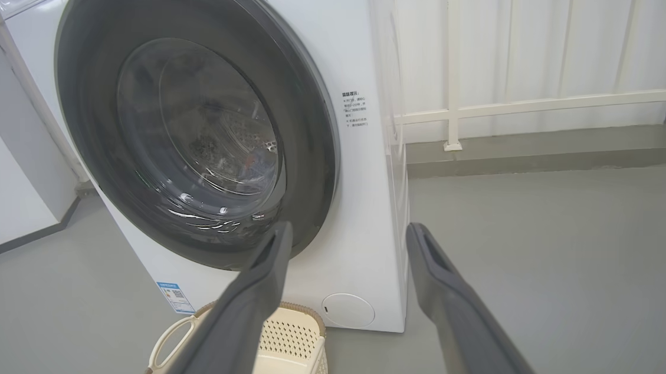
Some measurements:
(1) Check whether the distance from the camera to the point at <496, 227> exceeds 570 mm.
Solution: yes
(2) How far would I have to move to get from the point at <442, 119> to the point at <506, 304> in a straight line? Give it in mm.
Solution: ~832 mm
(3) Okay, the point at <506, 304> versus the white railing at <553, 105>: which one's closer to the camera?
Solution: the point at <506, 304>
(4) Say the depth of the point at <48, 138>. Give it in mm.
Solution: ~1672 mm
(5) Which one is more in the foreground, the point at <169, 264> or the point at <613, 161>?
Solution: the point at <169, 264>
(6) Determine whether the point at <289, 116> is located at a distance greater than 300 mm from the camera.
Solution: yes
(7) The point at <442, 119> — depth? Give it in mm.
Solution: ~1226 mm
